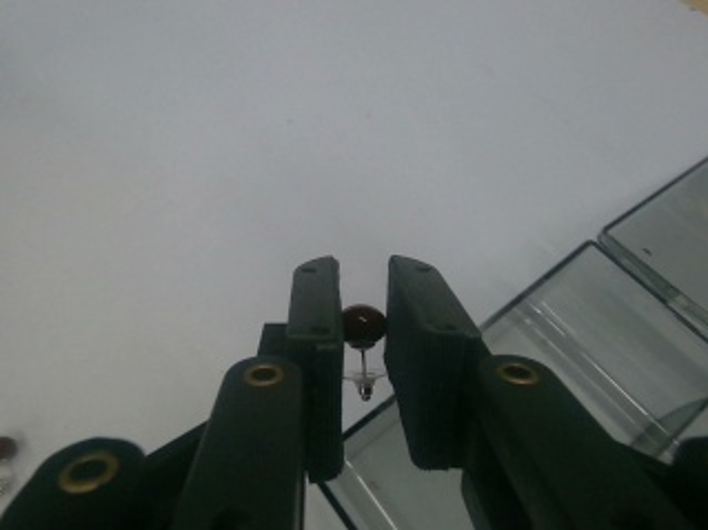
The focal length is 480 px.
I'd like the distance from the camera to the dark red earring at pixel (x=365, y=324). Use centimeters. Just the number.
10.0
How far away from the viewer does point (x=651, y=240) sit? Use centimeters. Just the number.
22.8
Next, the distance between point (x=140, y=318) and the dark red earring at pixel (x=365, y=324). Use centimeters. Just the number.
13.5
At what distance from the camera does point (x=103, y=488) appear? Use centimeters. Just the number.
5.1
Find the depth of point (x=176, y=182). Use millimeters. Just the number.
233
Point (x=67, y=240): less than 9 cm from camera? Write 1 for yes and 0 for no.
0
